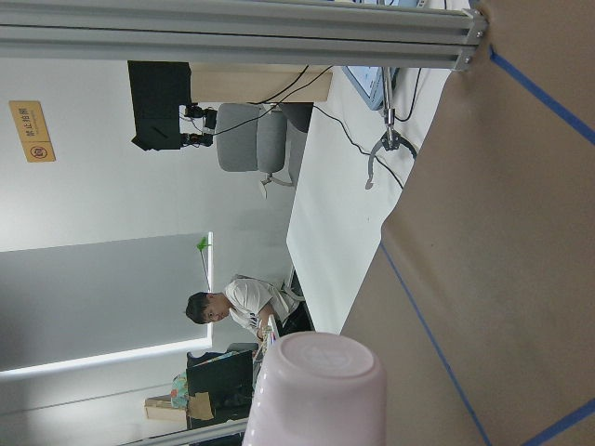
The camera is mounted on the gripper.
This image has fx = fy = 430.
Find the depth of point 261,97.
121.7 centimetres
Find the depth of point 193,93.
115.4 centimetres
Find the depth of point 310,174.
146.6 centimetres
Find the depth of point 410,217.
71.6 centimetres
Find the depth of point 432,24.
49.0 centimetres
